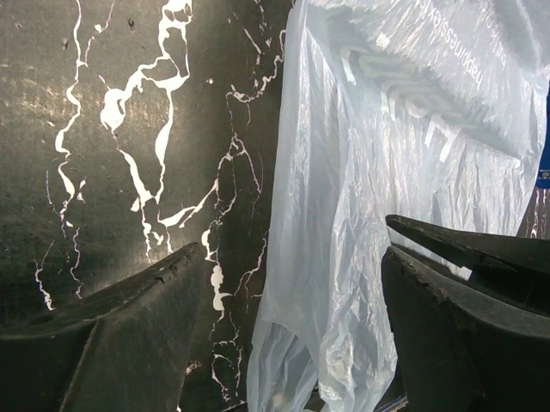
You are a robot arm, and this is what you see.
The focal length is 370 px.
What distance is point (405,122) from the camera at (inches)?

11.6

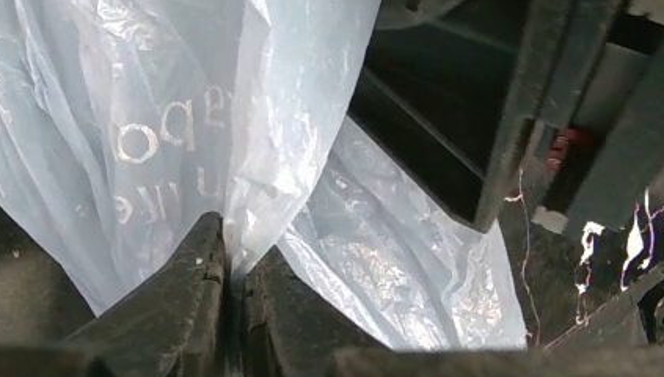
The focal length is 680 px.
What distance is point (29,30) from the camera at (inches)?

6.3

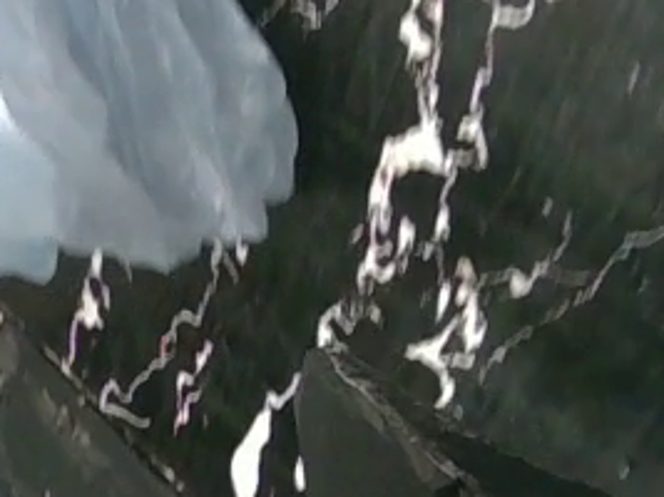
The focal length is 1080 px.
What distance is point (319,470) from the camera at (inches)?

5.5

